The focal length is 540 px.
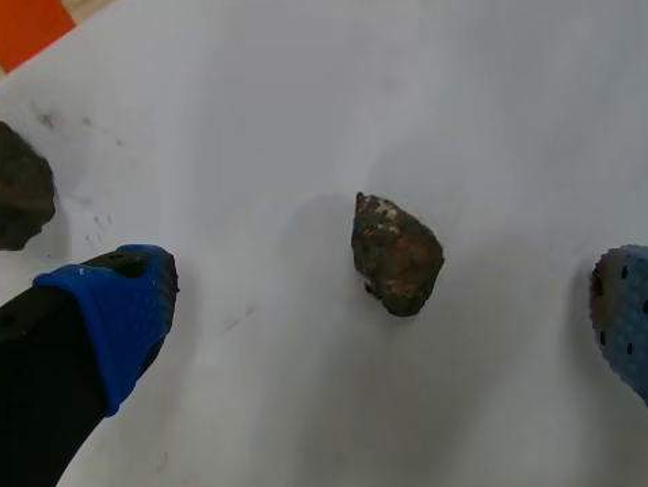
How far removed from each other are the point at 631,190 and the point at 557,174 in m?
0.017

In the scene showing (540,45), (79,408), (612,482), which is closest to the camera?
(79,408)

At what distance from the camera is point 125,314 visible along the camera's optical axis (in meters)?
0.094

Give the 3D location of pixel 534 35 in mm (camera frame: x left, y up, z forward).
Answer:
(-45, 44, 113)

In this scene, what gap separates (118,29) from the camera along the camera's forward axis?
0.118 metres

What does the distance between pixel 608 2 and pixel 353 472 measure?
0.420ft

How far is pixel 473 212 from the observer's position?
0.123m

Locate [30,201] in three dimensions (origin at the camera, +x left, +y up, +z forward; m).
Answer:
(0.063, 0.009, 0.115)

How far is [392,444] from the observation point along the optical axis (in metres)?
0.140

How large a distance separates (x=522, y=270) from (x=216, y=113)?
8.0cm

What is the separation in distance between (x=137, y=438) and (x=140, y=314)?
6.2cm

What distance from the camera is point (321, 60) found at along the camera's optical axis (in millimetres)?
117

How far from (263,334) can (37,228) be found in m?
0.057

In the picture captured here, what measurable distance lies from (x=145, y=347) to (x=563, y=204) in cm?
9.5

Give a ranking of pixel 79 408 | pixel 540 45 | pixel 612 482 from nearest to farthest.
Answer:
pixel 79 408, pixel 540 45, pixel 612 482

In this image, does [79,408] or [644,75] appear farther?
[644,75]

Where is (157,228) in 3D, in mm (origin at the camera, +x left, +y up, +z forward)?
(39, 3, 128)

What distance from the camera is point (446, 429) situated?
0.451ft

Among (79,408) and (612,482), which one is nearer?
(79,408)

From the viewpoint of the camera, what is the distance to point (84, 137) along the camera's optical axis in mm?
124

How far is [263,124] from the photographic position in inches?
4.75

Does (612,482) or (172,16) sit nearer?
(172,16)

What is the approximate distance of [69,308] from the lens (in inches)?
3.23
